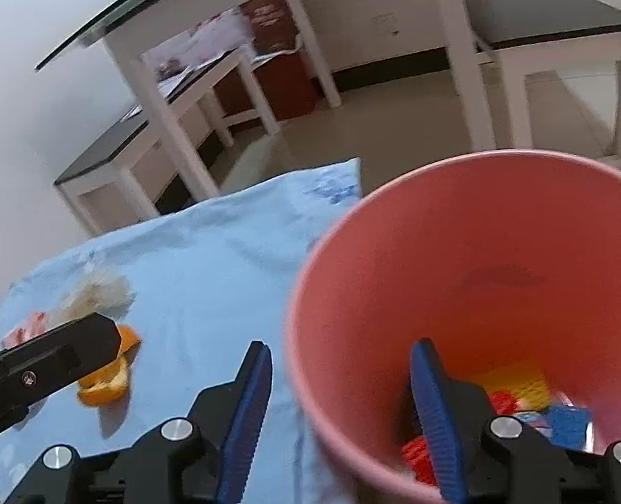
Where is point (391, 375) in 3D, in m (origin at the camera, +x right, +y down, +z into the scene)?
(0.061, 0.094, 0.303)

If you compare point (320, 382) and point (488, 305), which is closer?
point (320, 382)

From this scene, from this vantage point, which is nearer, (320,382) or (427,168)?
(320,382)

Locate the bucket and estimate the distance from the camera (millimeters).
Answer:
[516, 222], 273 millimeters

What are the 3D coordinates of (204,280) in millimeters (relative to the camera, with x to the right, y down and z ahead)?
(-89, 24, 343)

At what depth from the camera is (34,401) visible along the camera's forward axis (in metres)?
0.108

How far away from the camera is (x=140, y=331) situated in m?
0.332

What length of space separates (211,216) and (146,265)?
0.285 ft

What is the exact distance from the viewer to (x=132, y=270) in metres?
0.406

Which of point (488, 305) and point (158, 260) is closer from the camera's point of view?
point (488, 305)

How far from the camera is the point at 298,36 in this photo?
5.228 ft

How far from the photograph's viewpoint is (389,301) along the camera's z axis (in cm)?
29.3

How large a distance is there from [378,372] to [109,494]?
238mm

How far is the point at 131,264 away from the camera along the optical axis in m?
0.416

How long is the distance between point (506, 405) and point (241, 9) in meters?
1.772

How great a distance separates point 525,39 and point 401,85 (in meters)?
1.200

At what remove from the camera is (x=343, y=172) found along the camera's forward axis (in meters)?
0.358

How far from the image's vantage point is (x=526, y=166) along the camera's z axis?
0.795 feet
